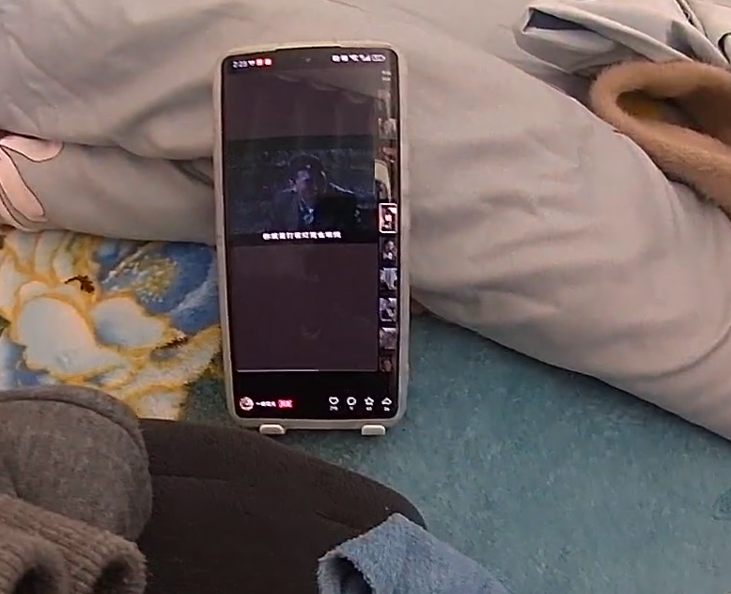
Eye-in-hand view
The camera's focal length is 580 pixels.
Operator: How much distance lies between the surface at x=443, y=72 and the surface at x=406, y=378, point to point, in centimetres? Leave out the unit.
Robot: 13.5
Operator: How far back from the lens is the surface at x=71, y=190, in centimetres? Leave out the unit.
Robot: 28.4
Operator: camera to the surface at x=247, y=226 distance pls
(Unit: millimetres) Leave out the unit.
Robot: 224
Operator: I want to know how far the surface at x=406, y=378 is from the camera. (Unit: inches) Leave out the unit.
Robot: 8.9
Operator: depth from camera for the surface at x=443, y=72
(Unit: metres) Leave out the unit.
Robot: 0.241
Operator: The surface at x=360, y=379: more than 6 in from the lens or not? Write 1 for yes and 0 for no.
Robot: 1
